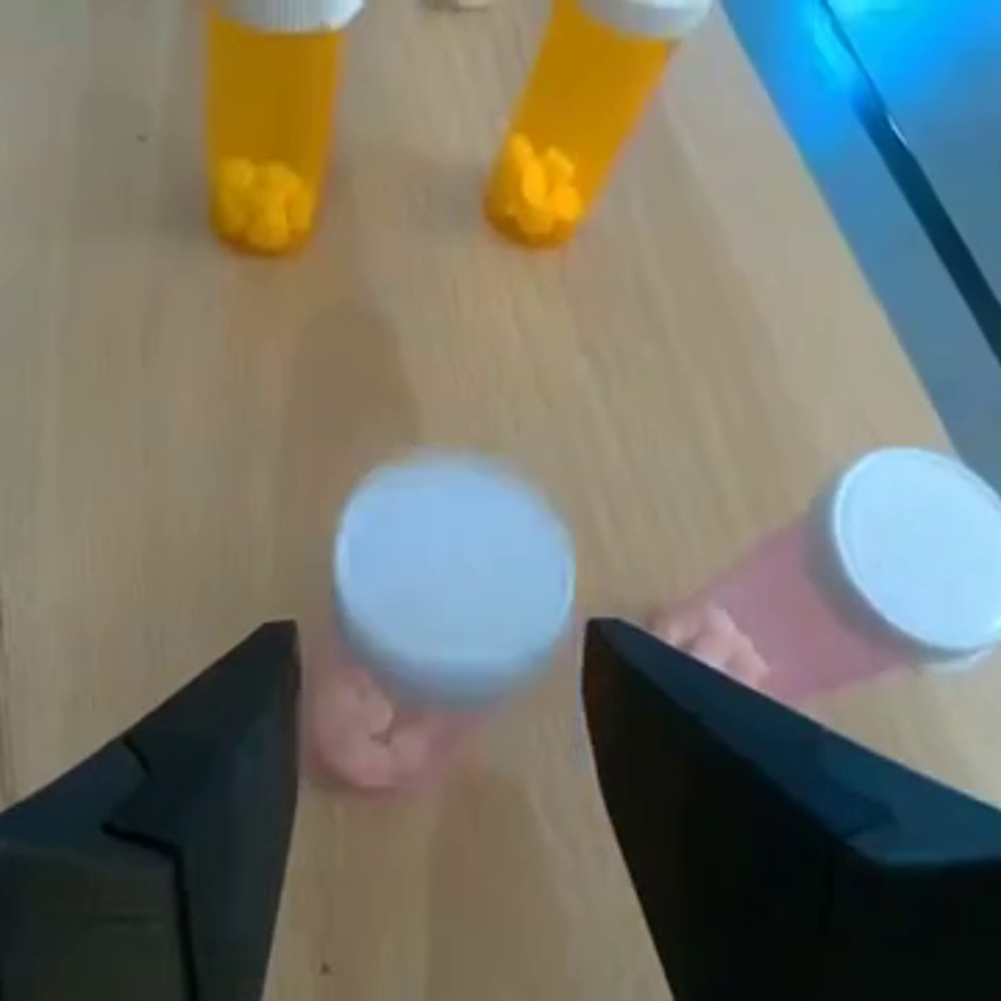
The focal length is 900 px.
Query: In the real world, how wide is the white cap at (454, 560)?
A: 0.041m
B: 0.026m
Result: B
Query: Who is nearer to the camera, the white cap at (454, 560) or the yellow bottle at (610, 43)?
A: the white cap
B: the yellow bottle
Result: A
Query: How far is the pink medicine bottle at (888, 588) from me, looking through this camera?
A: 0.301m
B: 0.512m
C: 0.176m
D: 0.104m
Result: D
